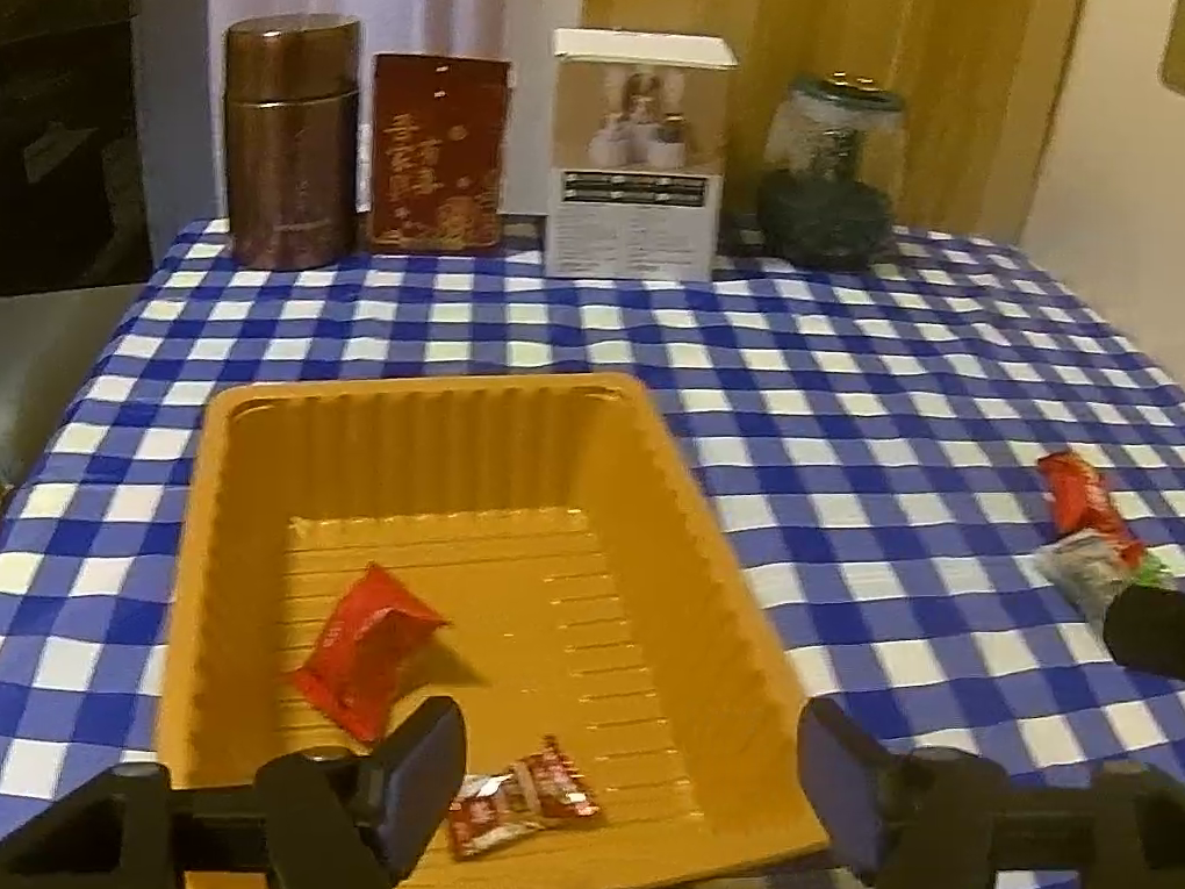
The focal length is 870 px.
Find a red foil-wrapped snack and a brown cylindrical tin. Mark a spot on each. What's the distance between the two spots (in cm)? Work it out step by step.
Red foil-wrapped snack: pixel (382, 625), depth ~ 32.1 cm
Brown cylindrical tin: pixel (293, 69), depth ~ 55.0 cm
Difference in the image plane ~ 40.0 cm
Depth difference = 55.0 - 32.1 = 22.9 cm
Total distance = sqrt(difference in the image plane**2 + depth difference**2) = sqrt(40.0**2 + 22.9**2) = 46.1 cm
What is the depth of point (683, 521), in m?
0.361
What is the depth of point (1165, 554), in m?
0.471
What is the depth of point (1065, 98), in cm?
76.5
